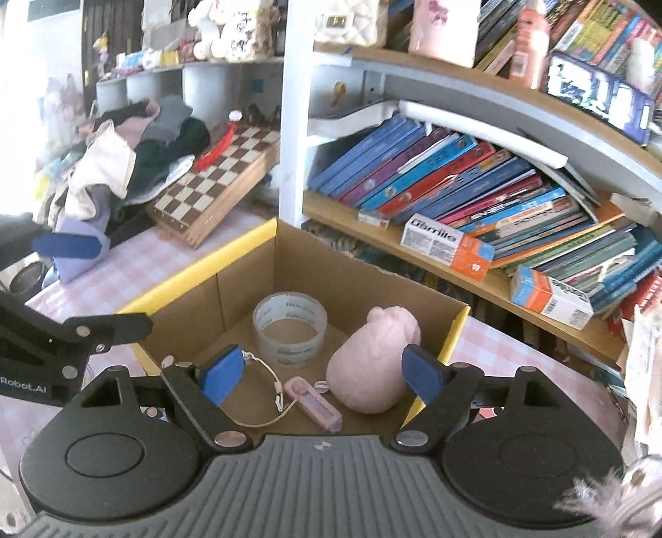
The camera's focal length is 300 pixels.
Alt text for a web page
Farther one, the folded chessboard near column 219, row 182 or the surface at column 291, row 253? Answer: folded chessboard near column 219, row 182
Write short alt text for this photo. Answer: Gripper over an open cardboard box beside crowded bookshelves
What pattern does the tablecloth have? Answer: A checked pattern
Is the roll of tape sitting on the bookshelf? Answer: No, the roll of tape is inside the open cardboard box.
